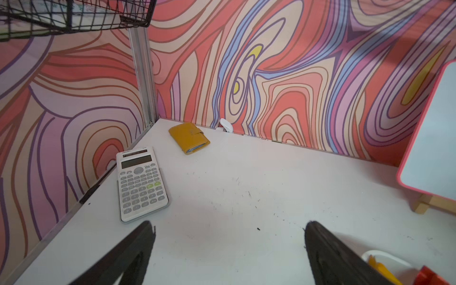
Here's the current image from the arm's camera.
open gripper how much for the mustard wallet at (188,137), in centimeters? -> It measures about 7.8 centimeters.
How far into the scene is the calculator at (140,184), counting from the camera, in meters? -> Looks like 0.327 meters.
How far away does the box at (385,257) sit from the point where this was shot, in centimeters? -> Estimated at 29.8 centimeters.
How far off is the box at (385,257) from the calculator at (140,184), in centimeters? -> Estimated: 49.1 centimeters.
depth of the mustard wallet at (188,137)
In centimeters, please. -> It's roughly 45.5 centimeters from the lens.
